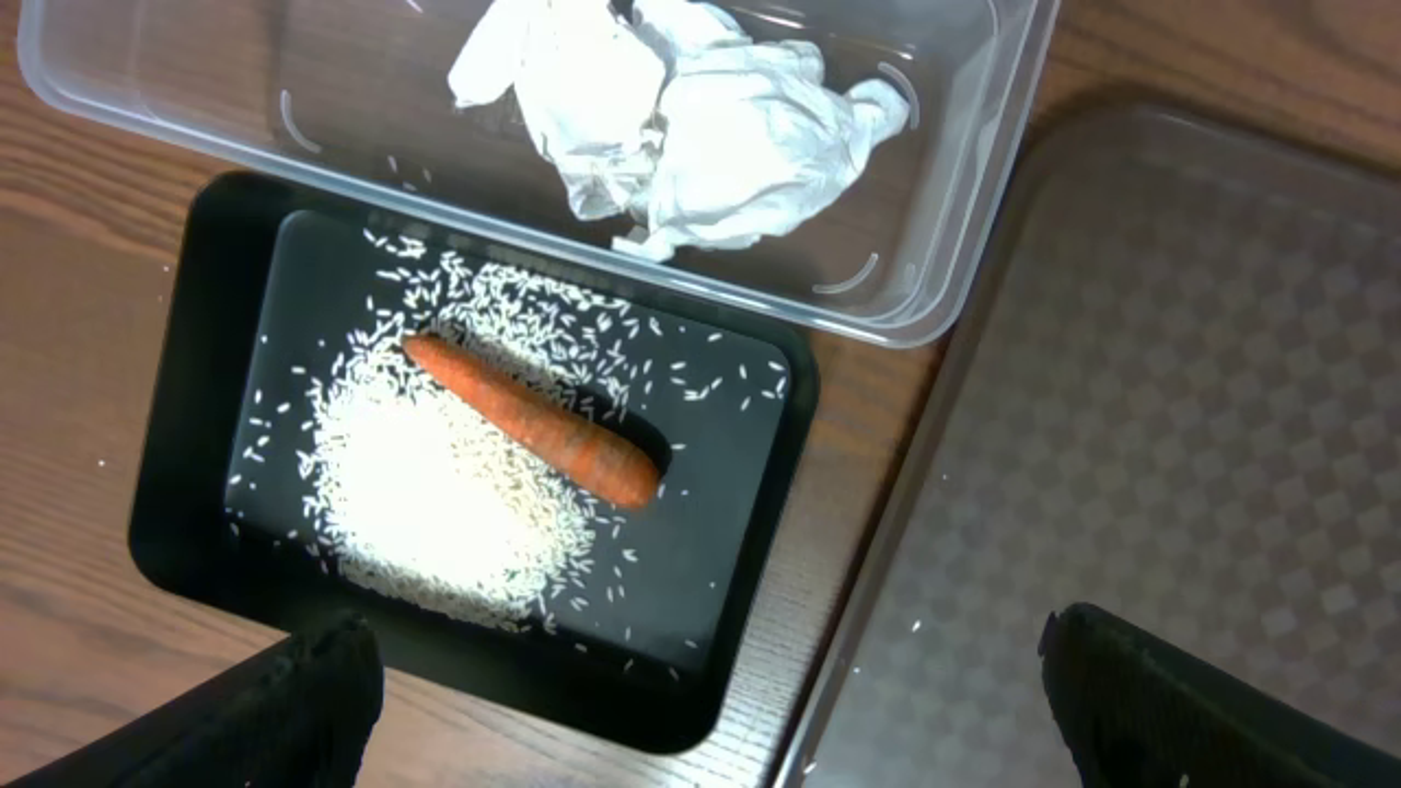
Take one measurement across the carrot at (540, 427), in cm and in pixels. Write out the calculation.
True span ≈ 12.7 cm
Edge pixels: (407, 354), (654, 491)
Span in the image = √((654 - 407)² + (491 - 354)²) = 282 px
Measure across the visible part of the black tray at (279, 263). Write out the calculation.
True span ≈ 27.8 cm
Edge pixels: (159, 378), (767, 552)
Span in the image = √((767 - 159)² + (552 - 378)²) = 632 px
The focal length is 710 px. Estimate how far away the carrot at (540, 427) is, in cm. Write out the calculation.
Depth = focal length · true span / span in the image = 710 · 12.7 / 282 = 32.0 cm
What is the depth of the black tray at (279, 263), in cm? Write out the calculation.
Depth = focal length · true span / span in the image = 710 · 27.8 / 632 = 31.2 cm
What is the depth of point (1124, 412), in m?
0.303
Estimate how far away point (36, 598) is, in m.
0.366
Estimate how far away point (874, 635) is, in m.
0.322
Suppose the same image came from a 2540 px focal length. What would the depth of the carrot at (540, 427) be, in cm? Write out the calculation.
Depth = focal length · true span / span in the image = 2540 · 12.7 / 282 = 114.4 cm
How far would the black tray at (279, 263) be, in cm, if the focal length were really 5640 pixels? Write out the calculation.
Depth = focal length · true span / span in the image = 5640 · 27.8 / 632 = 248.1 cm
